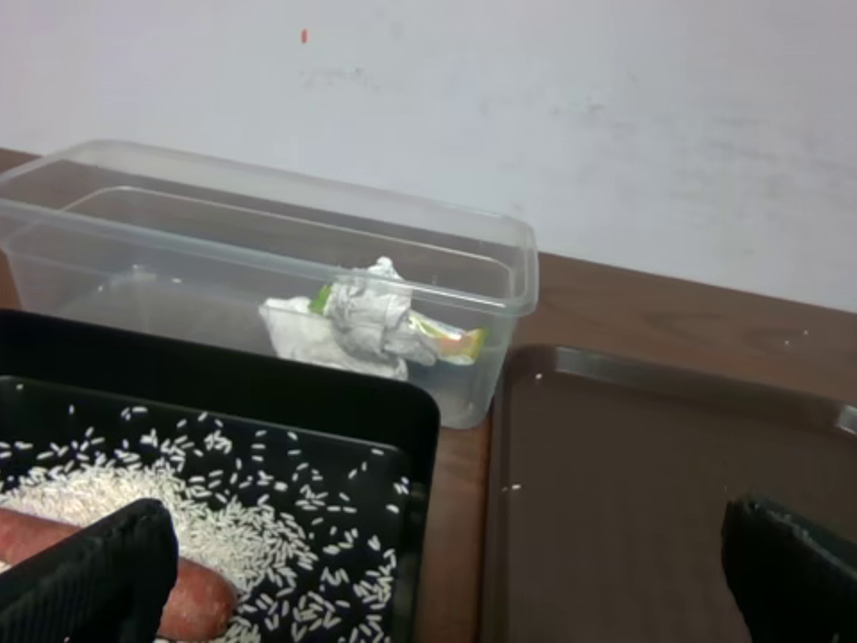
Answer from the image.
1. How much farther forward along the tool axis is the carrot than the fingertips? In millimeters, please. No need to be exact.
~96 mm.
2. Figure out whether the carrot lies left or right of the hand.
Left.
